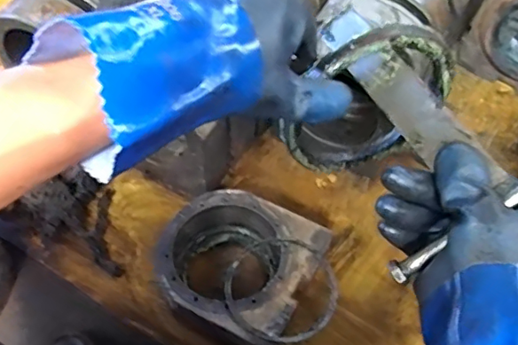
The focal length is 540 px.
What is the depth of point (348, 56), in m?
0.471
